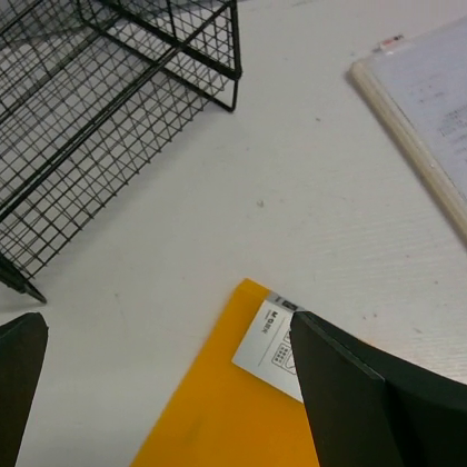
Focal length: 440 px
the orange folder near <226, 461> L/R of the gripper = right
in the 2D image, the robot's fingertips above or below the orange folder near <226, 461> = above
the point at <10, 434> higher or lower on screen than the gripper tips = lower
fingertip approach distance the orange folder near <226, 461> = 0.006 metres
